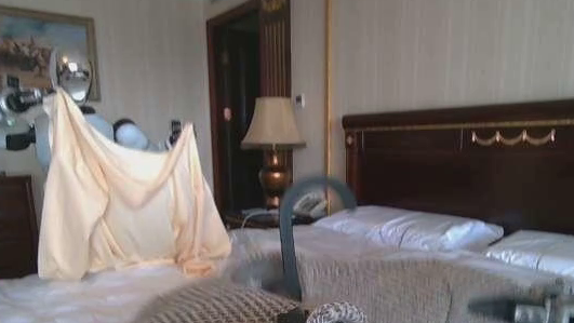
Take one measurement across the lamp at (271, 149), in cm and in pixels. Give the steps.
Real size ~ 56.7 cm
Opposite edges: (260, 181), (289, 98)
Size in the image = sqrt((289 - 260)**2 + (181 - 98)**2) = 88 px
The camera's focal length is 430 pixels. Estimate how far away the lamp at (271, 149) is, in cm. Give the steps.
Distance from the camera = focal length * real size / size in the image = 430 * 56.7 / 88 = 277.1 cm
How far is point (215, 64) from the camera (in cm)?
375.4
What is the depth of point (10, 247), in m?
2.708
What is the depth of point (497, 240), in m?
1.842
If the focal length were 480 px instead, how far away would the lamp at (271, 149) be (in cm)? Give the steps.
Distance from the camera = focal length * real size / size in the image = 480 * 56.7 / 88 = 309.3 cm
